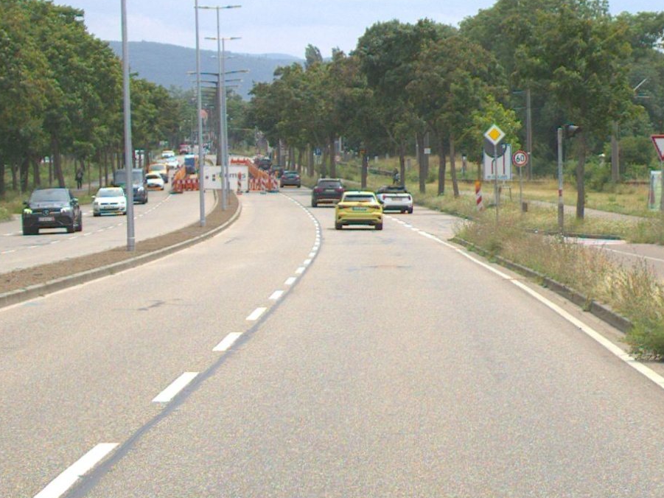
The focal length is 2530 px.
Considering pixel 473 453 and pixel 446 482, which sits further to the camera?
pixel 473 453

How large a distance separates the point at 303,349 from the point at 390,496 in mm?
10998

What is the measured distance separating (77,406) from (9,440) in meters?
2.28

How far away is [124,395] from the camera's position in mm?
17868

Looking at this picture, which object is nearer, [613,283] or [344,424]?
[344,424]

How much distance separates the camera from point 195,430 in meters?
15.5

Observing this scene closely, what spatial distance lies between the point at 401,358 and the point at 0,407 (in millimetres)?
5605

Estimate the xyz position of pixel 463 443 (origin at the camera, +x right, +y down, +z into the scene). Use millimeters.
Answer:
(773, 1139, 14845)

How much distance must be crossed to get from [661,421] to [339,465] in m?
3.26

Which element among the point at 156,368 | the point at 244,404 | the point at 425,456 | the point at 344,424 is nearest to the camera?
the point at 425,456

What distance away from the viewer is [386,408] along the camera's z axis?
17063 mm

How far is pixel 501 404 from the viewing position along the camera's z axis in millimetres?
17393

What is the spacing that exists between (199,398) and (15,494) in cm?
539

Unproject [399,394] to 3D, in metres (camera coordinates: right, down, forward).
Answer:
(0.48, 1.04, 18.05)

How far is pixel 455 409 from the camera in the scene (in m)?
17.0

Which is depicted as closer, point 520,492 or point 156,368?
point 520,492

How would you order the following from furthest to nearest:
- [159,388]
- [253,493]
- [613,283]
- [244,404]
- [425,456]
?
[613,283]
[159,388]
[244,404]
[425,456]
[253,493]

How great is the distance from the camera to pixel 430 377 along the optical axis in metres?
19.6

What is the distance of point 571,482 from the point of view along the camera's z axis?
12814mm

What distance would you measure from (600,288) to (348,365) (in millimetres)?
13109

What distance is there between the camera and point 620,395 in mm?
18111

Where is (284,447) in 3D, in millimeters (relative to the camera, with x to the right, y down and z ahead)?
(-274, 1134, 14547)

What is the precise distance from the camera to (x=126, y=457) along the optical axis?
14.0 metres
